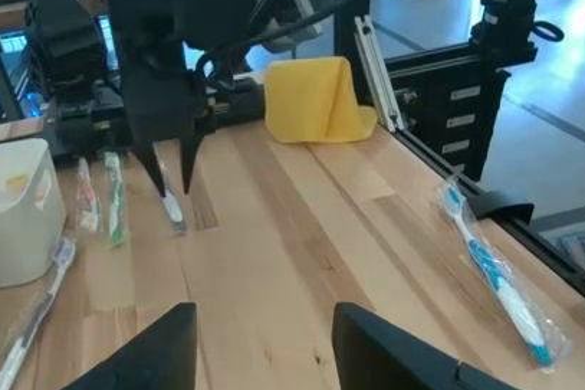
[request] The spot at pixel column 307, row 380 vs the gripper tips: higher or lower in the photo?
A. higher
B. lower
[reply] B
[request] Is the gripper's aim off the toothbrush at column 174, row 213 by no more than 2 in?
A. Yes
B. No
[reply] B
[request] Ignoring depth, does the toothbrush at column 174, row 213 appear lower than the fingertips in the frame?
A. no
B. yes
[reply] A
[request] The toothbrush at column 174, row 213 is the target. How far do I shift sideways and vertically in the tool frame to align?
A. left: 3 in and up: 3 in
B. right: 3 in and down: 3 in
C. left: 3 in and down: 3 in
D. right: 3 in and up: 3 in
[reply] C
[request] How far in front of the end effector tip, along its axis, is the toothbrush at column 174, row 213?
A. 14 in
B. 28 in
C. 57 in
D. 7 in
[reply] A
